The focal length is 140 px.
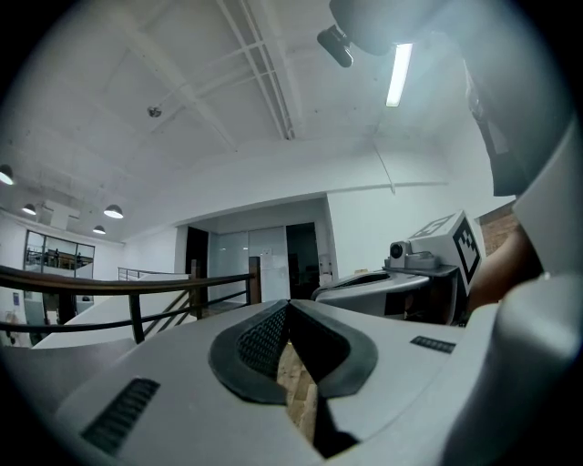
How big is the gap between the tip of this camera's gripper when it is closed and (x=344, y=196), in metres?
2.134

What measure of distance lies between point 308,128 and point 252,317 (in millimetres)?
2950

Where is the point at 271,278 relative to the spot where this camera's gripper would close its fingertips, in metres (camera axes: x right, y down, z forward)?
(-0.576, 1.258, 3.851)

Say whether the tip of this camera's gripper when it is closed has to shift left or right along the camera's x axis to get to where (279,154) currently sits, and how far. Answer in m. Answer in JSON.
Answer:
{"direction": "left", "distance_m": 0.209}

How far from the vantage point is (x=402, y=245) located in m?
0.141

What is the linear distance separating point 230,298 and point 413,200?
2958mm

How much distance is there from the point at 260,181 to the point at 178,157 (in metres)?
2.273

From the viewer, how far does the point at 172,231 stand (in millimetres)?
3018

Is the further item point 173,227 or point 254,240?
point 254,240

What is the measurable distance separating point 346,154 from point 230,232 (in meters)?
4.053

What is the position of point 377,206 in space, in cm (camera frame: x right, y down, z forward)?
(130.2, -41.6, 183.4)

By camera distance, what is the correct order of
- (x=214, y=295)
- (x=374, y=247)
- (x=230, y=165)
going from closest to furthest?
(x=374, y=247)
(x=230, y=165)
(x=214, y=295)

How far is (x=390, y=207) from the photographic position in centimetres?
178.5

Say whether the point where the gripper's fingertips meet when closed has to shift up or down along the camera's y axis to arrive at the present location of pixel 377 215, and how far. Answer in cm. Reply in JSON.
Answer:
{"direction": "up", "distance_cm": 32.9}

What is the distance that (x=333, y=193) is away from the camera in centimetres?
202.1

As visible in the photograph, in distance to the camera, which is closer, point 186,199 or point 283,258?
point 186,199

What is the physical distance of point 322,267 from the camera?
309.3cm

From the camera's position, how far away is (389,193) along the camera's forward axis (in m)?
1.818

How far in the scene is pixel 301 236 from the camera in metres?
4.043

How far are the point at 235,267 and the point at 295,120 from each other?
4.226 metres

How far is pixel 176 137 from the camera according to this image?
195.9 centimetres

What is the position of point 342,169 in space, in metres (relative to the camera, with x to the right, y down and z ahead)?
(0.844, -1.032, 2.010)

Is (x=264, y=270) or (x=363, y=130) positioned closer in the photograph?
(x=363, y=130)

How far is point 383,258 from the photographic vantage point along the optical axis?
5.520 ft

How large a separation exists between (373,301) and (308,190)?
209.9 cm

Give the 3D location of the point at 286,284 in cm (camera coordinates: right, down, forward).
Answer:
(-10.6, 145.5, 382.6)

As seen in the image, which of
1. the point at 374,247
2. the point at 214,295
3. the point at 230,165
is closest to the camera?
the point at 374,247
